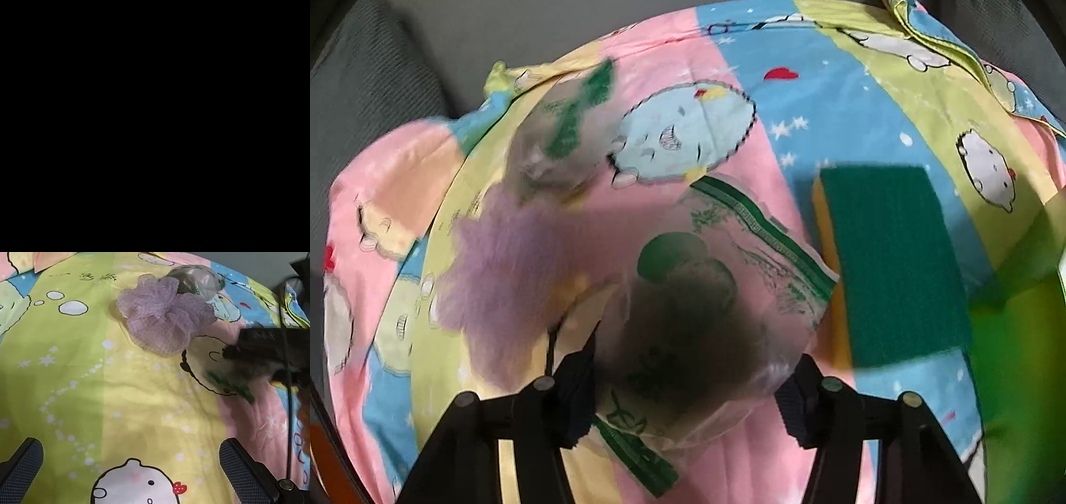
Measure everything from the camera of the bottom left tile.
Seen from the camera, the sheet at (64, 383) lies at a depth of 17.7 centimeters.
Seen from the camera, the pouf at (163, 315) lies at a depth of 22.7 centimeters.
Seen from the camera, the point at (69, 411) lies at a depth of 16.5 centimeters.
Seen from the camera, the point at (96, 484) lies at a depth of 14.0 centimeters.
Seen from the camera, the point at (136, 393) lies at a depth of 19.7 centimeters.
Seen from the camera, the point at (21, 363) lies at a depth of 17.4 centimeters.
